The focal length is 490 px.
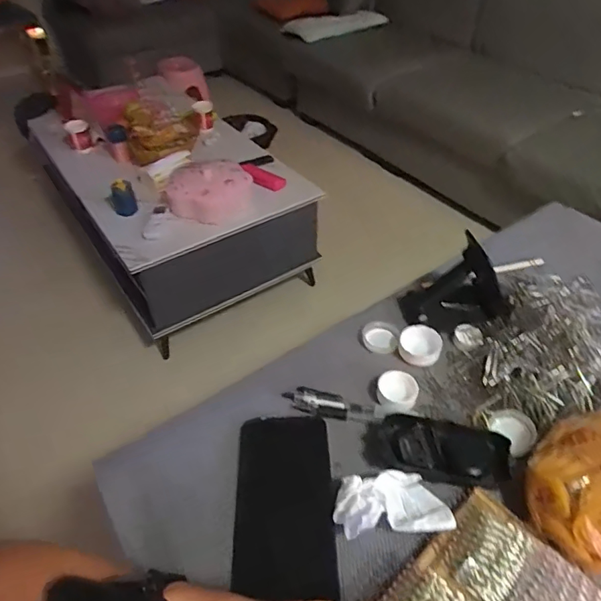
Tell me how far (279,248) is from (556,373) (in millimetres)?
1048

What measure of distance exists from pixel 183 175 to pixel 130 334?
1.887 ft

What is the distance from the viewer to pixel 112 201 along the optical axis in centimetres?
139.9

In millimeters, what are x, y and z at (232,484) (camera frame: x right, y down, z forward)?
(-61, 166, 442)

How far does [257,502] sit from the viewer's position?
0.434 m

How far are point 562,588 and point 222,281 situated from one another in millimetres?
1150

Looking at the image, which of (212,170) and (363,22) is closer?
(212,170)

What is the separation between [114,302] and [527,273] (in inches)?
53.37

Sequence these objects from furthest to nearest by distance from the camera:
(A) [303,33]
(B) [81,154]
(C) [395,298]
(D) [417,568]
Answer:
(A) [303,33], (B) [81,154], (C) [395,298], (D) [417,568]

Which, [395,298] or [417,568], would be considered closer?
[417,568]

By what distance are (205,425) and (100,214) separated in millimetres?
1172

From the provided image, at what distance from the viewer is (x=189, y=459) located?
1.471 ft

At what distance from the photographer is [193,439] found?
458mm

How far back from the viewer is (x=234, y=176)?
4.435 feet

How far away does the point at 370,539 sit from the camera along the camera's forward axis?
0.401 metres

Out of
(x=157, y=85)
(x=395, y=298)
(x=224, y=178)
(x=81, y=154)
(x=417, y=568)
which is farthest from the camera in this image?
(x=157, y=85)

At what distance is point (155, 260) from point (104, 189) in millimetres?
314

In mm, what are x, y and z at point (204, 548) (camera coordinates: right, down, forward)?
(-81, 209, 414)

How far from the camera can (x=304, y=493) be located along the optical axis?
43.5 centimetres

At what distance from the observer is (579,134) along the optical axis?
1916 mm

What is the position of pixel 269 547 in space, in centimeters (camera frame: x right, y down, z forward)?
(-2.7, 21.3, 42.5)

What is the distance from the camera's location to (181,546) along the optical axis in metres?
0.412

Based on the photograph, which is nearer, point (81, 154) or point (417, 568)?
point (417, 568)
